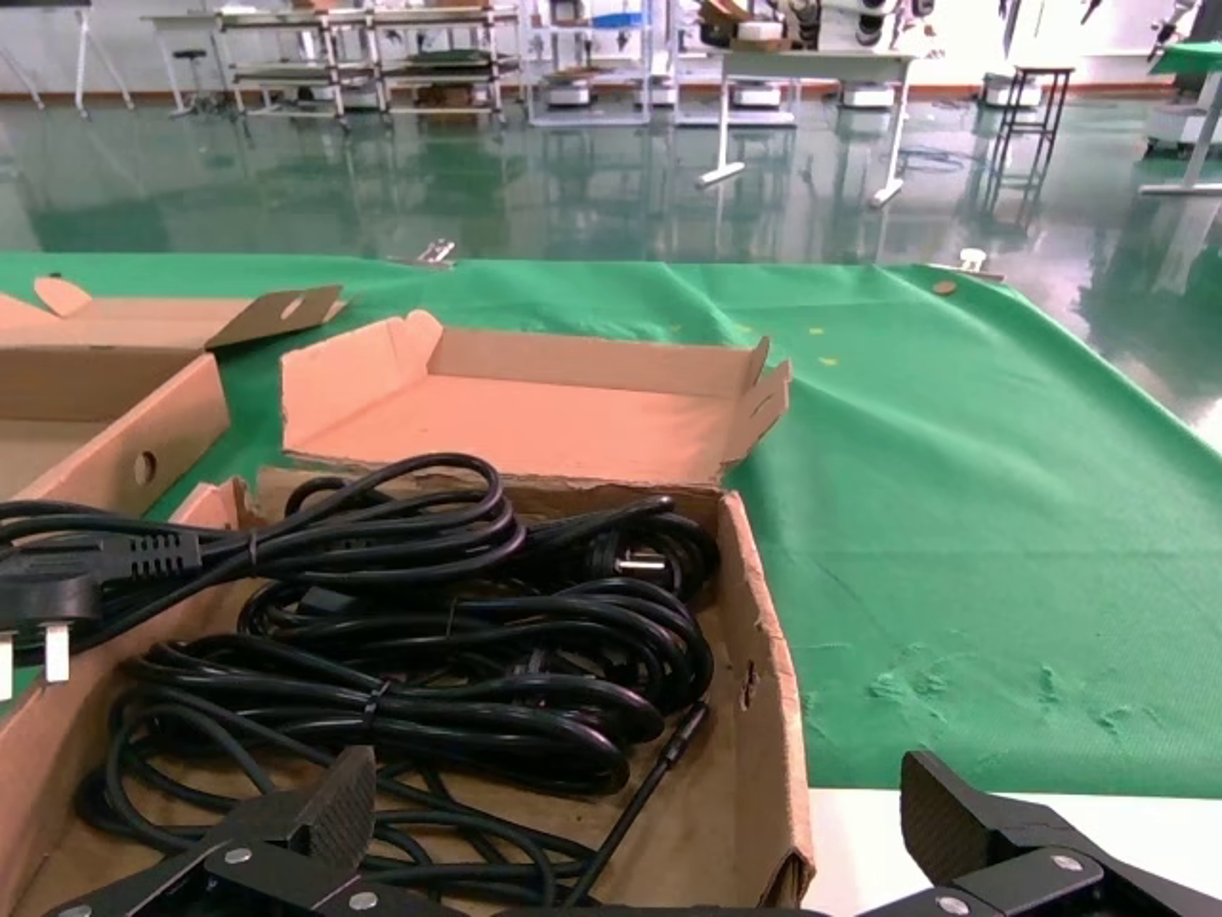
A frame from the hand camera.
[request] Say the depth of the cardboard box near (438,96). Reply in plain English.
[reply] It's about 4764mm away.
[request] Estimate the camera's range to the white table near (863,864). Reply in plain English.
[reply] About 233mm.
